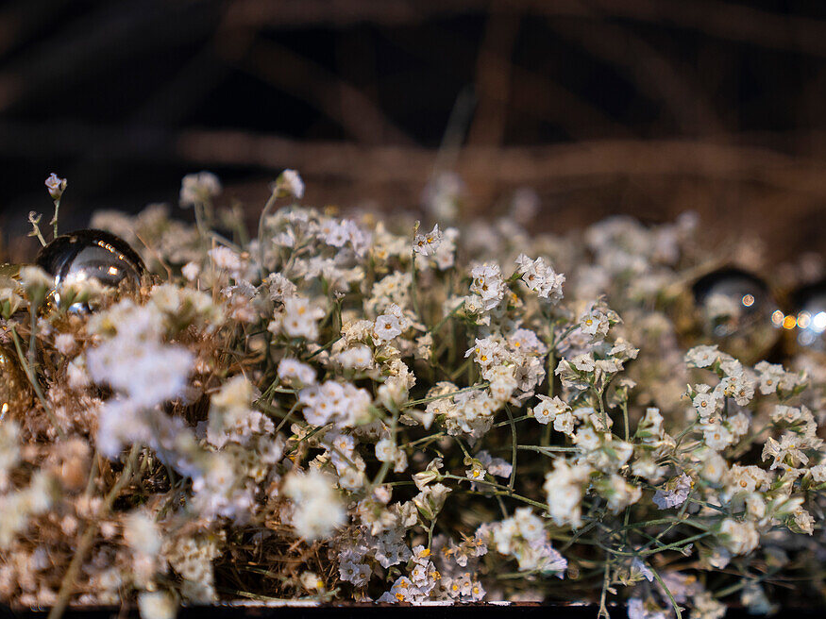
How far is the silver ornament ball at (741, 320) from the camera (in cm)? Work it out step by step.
Edges: (722, 266), (755, 362)
Physical size ≈ 3.1 cm
Size in the image = √((755 - 722)² + (362 - 266)²) = 102 px
Focal length ≈ 1240 px
Distance = focal length · physical size / size in the image = 1240 · 3.1 / 102 = 37.7 cm
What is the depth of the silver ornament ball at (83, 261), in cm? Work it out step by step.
Edges: (35, 262), (145, 266)
Physical size ≈ 2.8 cm
Size in the image = √((145 - 35)² + (266 - 262)²) = 110 px
Distance = focal length · physical size / size in the image = 1240 · 2.8 / 110 = 31.6 cm
